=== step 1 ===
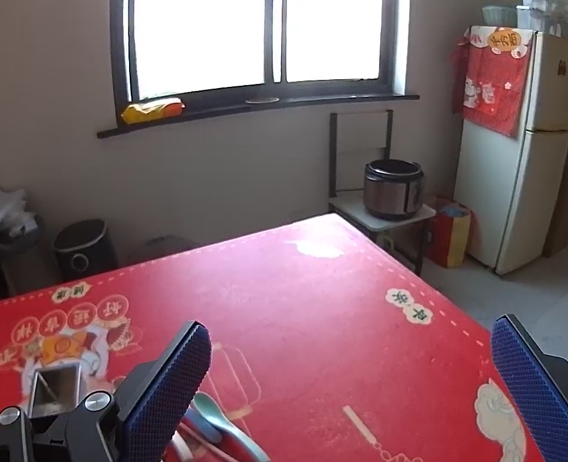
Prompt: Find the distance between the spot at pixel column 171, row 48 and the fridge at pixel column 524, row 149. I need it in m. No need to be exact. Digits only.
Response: 1.69

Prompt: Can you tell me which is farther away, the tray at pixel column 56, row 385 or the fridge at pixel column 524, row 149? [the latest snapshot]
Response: fridge

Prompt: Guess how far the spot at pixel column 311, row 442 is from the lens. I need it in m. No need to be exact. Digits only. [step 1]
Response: 0.40

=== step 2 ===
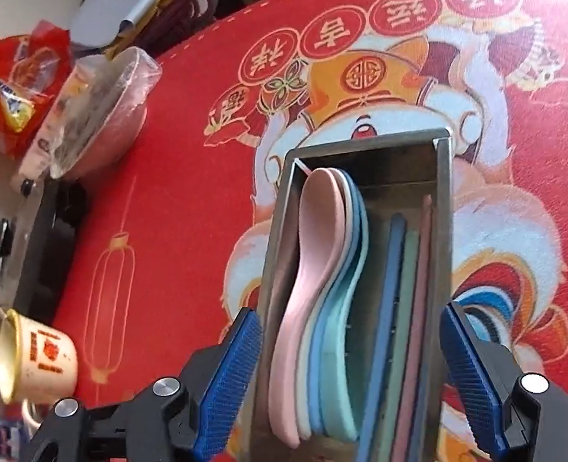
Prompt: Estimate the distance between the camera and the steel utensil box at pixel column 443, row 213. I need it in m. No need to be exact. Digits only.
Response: 0.15

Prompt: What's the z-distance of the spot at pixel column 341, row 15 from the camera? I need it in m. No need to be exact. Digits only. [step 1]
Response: 1.57

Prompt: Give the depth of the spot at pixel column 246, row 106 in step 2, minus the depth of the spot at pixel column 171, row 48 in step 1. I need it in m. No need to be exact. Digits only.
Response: -1.02

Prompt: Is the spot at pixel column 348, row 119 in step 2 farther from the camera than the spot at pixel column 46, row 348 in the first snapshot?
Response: No

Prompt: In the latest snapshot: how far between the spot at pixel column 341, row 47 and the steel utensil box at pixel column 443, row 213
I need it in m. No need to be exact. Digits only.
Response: 0.21

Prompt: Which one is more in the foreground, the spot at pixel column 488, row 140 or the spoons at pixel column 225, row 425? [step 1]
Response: spoons at pixel column 225, row 425

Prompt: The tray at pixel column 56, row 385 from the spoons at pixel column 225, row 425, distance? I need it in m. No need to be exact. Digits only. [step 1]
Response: 0.31

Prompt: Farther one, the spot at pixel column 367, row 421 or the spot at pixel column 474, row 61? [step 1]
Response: spot at pixel column 474, row 61

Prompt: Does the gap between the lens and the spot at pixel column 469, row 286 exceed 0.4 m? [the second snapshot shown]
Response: No

